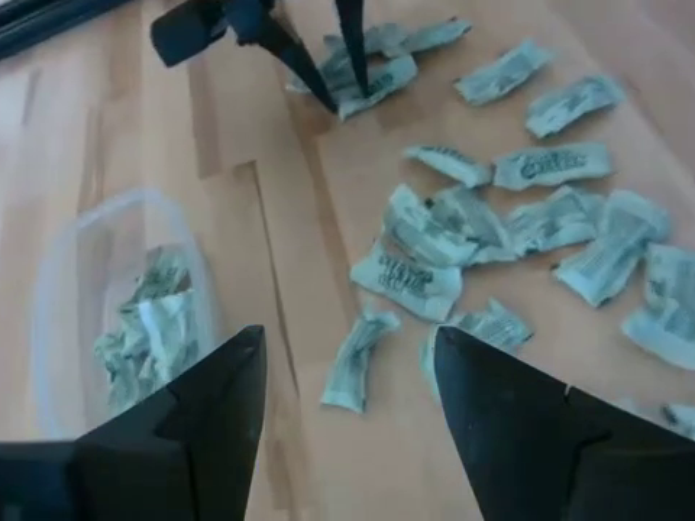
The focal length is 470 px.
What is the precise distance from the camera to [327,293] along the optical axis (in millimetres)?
260

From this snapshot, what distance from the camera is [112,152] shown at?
35.8 centimetres

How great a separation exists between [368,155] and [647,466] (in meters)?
0.264

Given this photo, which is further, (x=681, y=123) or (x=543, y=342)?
(x=681, y=123)

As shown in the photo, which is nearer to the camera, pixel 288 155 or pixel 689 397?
pixel 689 397

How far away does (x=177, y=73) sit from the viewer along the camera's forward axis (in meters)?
0.385

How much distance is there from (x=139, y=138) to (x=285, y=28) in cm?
15.1

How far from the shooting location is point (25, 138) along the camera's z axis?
15.50 inches

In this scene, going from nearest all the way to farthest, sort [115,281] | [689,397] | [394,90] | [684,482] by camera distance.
1. [684,482]
2. [689,397]
3. [115,281]
4. [394,90]

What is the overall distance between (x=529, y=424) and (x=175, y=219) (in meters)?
0.284

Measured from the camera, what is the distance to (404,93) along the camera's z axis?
0.316 meters

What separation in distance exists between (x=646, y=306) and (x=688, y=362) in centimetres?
2.8

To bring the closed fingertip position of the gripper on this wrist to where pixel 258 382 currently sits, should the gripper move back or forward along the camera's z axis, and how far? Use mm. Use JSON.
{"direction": "back", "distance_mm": 19}

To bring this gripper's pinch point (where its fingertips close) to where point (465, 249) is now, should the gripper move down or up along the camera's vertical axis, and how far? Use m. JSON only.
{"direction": "up", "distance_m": 0.026}

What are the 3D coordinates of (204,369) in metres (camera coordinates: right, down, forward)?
(-0.025, 0.019, 0.079)

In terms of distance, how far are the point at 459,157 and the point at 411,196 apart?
0.036 meters

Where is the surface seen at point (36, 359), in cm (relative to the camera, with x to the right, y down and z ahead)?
(-19.8, 6.3, 28.2)

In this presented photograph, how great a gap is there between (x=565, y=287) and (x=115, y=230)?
0.928ft

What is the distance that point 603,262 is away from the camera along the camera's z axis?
225 millimetres

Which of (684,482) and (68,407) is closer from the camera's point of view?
(684,482)

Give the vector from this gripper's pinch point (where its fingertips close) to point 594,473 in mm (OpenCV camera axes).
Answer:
(28, 5, -52)

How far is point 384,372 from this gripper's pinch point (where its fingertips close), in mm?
129

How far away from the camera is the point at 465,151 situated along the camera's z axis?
0.284 metres

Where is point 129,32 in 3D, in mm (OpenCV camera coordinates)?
(-207, -217, 431)

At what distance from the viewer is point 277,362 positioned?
0.247 meters

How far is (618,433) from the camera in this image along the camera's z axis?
63mm

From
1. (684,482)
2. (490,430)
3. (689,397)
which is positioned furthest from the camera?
(689,397)
